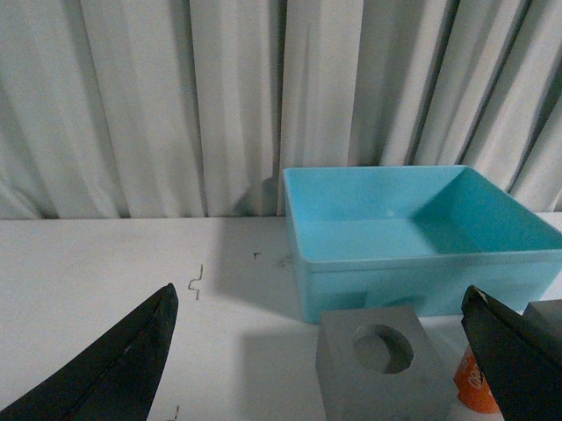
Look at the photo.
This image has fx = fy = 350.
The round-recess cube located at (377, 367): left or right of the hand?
right
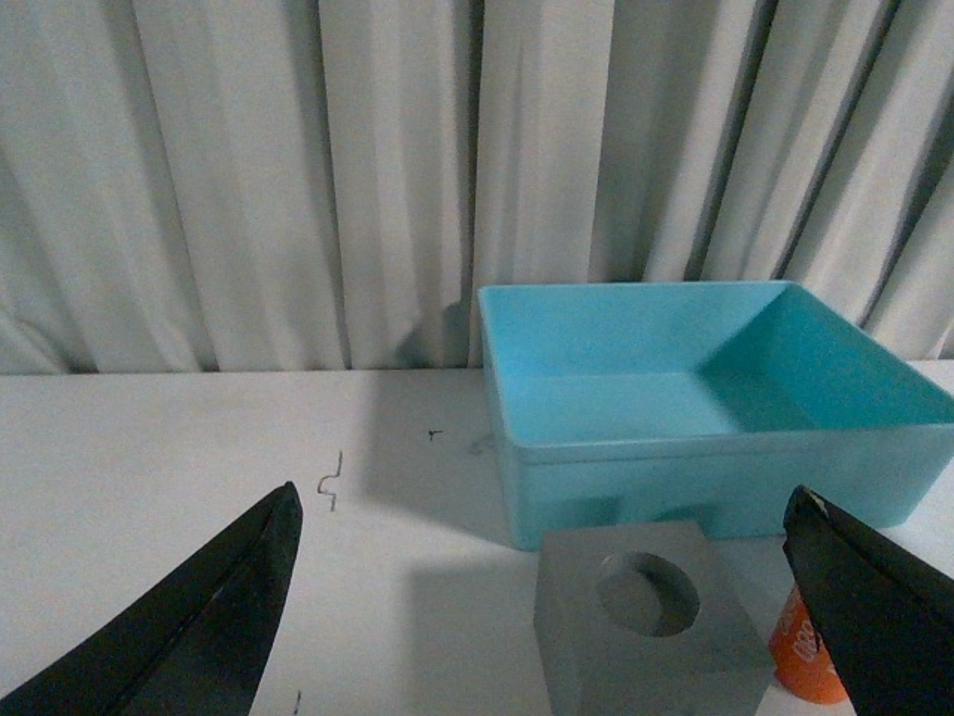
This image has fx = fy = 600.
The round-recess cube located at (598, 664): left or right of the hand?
right
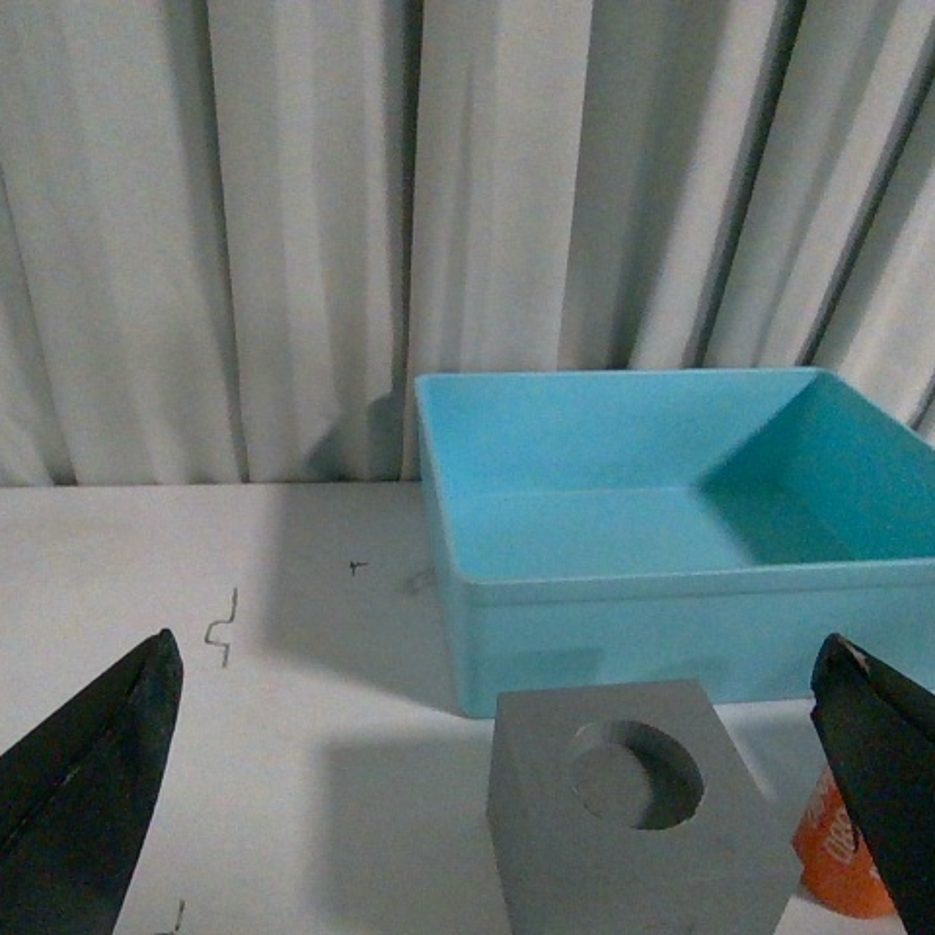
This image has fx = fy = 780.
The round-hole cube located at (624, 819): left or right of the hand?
right
